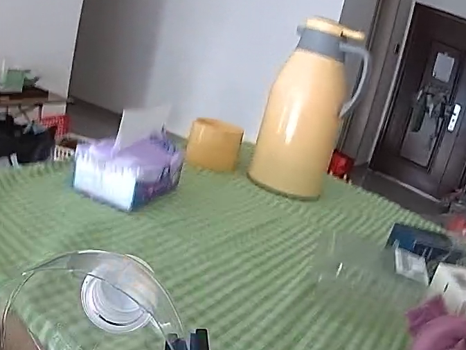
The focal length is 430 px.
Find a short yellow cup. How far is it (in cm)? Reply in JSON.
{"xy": [214, 145], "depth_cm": 74.1}
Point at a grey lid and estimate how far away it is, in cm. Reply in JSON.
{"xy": [319, 43], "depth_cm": 63.5}
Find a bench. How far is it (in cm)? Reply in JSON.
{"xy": [257, 259], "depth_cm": 49.2}
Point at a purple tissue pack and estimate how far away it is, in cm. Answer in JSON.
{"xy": [127, 172], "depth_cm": 51.4}
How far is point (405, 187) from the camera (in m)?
4.394
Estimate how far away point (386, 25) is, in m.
3.607
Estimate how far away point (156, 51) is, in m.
3.579
